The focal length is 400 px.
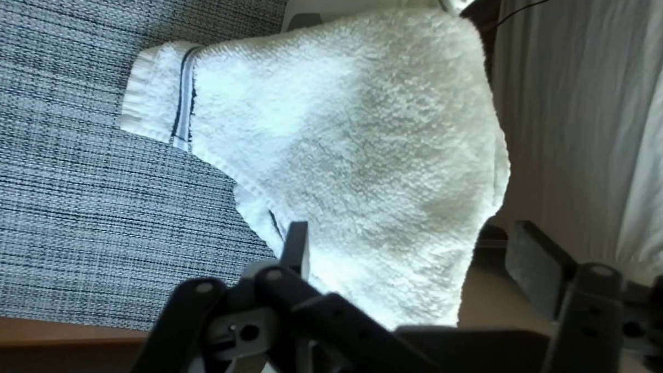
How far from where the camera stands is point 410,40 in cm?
15.1

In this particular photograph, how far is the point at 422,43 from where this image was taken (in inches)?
5.94

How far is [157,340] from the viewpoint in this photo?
9.0cm

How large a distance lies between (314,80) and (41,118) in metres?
0.189

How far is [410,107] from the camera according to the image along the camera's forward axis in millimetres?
154

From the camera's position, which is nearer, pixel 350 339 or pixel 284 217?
pixel 350 339

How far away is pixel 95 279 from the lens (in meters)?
0.275

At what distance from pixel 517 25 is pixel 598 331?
1.992 ft

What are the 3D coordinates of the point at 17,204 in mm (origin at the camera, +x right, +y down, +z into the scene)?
(-199, 12, 259)

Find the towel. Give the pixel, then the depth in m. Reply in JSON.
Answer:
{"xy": [366, 122], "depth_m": 0.165}

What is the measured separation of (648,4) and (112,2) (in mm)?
485

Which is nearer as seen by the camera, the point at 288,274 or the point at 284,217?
the point at 288,274

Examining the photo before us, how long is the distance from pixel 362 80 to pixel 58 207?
22.2cm

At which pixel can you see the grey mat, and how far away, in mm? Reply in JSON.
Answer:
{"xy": [63, 206], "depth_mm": 264}

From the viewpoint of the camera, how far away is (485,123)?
0.167 m

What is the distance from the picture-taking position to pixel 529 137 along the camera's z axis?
56.7 cm

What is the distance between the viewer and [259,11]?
0.272m

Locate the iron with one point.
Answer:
(344, 1)

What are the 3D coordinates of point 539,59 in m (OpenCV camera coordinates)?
(0.282, -0.172, 0.544)
